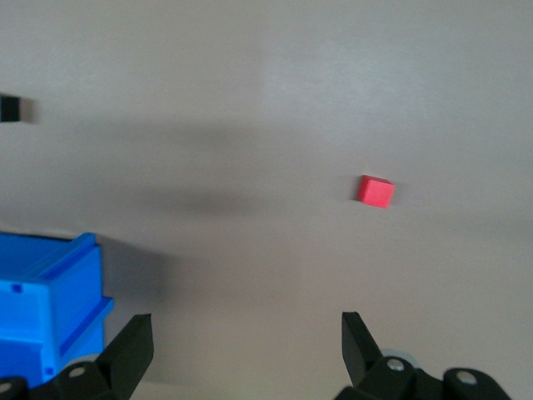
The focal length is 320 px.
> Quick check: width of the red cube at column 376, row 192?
1.8 in.
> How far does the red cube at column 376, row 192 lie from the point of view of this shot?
17.4 in.
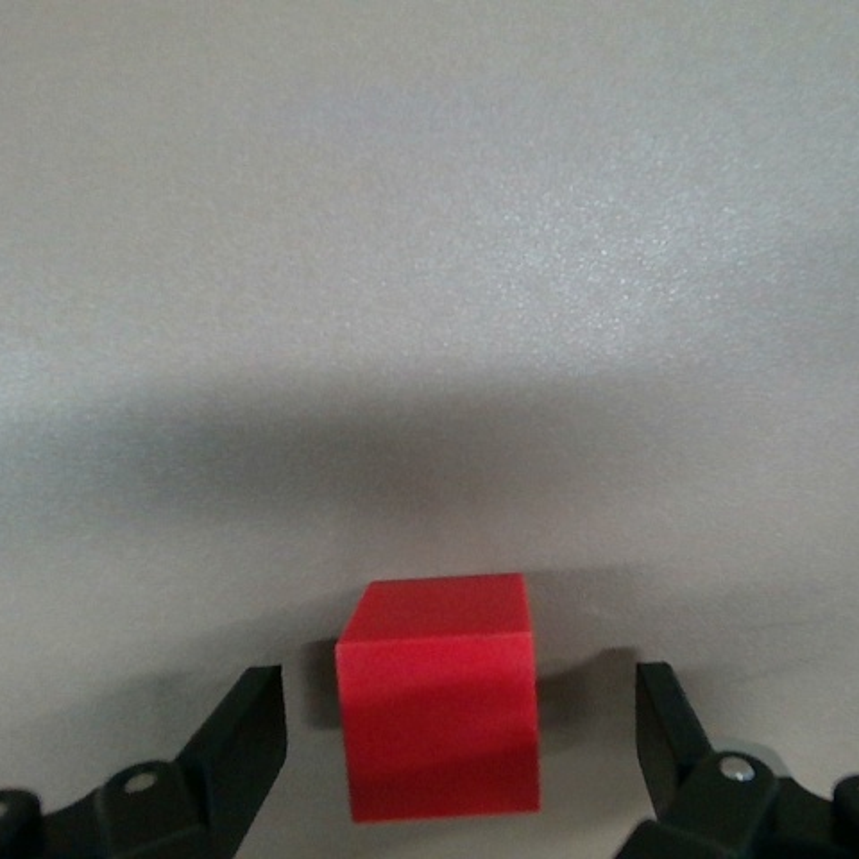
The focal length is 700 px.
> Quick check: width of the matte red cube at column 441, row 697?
1.4 in.
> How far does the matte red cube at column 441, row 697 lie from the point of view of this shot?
4.8 in.
